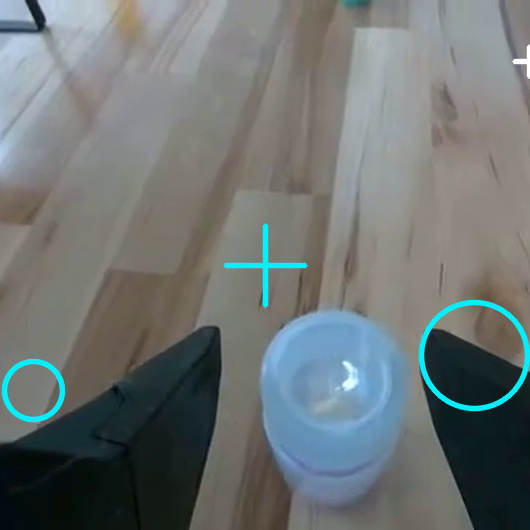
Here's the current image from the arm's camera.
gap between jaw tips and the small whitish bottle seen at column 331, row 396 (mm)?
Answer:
11 millimetres.
